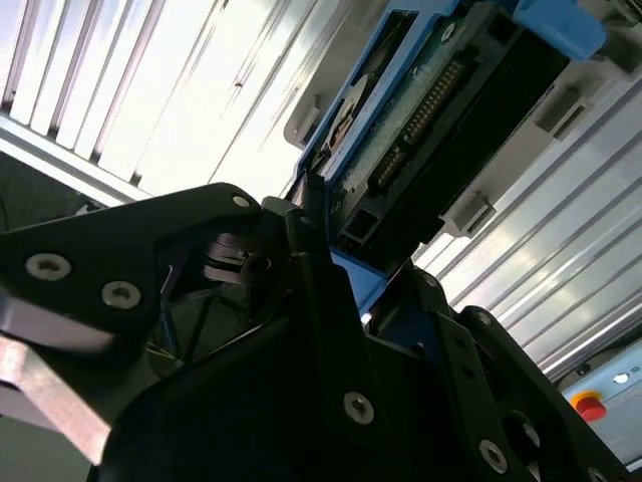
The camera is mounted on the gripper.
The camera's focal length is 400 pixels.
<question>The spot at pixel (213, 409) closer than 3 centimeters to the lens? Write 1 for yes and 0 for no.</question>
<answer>0</answer>
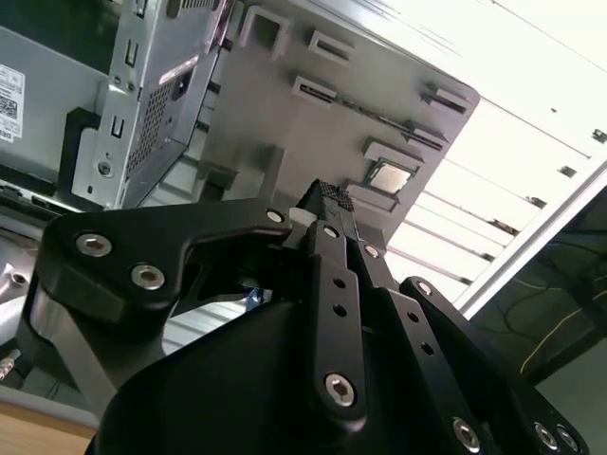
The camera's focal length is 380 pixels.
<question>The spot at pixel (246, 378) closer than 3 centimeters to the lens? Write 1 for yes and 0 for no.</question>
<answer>0</answer>
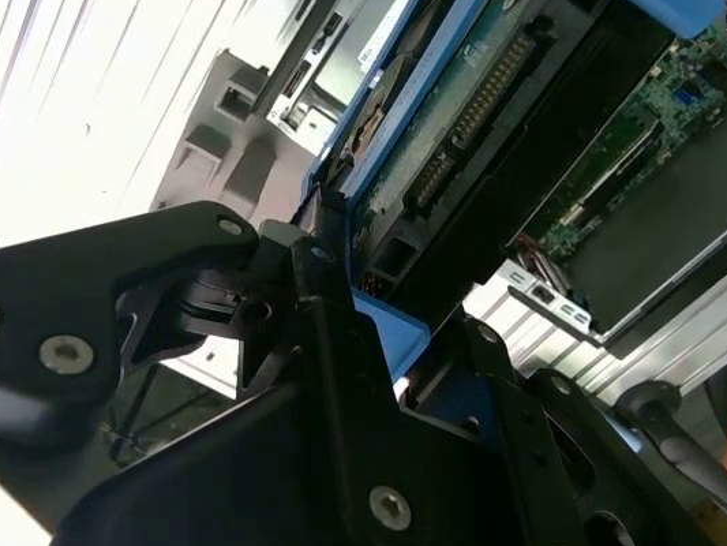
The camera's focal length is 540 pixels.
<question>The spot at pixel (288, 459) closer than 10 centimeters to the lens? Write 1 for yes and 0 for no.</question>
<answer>1</answer>
